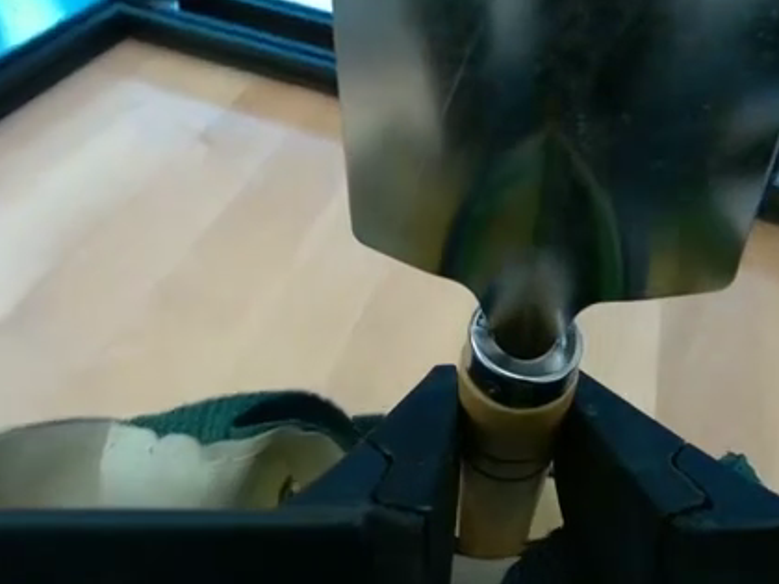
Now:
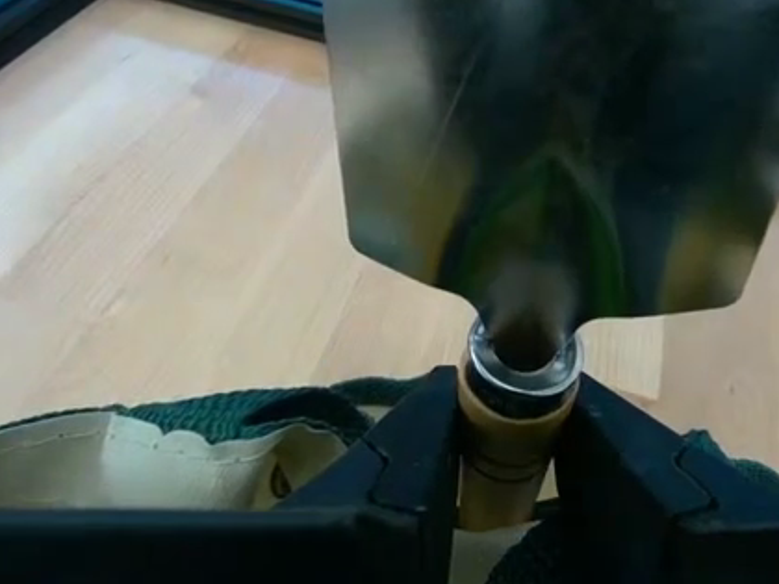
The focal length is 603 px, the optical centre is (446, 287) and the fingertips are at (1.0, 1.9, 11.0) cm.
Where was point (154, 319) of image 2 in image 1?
[156, 358]
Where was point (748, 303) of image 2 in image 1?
[739, 354]
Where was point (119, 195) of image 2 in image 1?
[124, 236]
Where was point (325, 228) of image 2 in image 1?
[328, 271]
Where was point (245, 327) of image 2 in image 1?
[247, 365]
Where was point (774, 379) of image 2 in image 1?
[766, 432]
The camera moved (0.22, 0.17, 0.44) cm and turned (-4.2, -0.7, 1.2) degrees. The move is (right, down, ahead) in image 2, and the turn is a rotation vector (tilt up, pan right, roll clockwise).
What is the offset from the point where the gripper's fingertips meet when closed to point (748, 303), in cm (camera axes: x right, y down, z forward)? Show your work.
Same point in image 1: (739, 354)
Lens distortion: small
Without the rotation = (739, 354) rotated by (4.2, 0.7, -1.2) degrees = (748, 304)
Disparity in y = 304 - 303 = 1 px, too small to triangulate
Estimated depth ≈ 29.5 cm
Right of the camera ≈ 14.9 cm
Down from the camera ≈ 0.7 cm
From the fingertips = (right, down, depth) - fingertips = (14.9, 0.7, 29.5) - (1.0, 1.9, 11.0) = (13.9, -1.2, 18.5) cm
Between the fingers? no
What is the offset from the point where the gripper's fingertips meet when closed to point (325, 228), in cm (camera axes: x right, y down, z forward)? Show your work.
Same point in image 1: (328, 271)
Lens distortion: small
Without the rotation = (328, 271) rotated by (4.2, 0.7, -1.2) degrees = (334, 229)
Disparity in x = 334 - 325 = 9 px, too small to triangulate
Estimated depth ≈ 29.2 cm
Right of the camera = (x - centre x) · depth / focal length = (325 - 446) · 29.2 / 603 = -5.9 cm
Down from the camera = (y - centre y) · depth / focal length = (228 - 287) · 29.2 / 603 = -2.9 cm
From the fingertips = (right, down, depth) - fingertips = (-5.9, -2.9, 29.2) - (1.0, 1.9, 11.0) = (-6.9, -4.8, 18.2) cm
Between the fingers? no
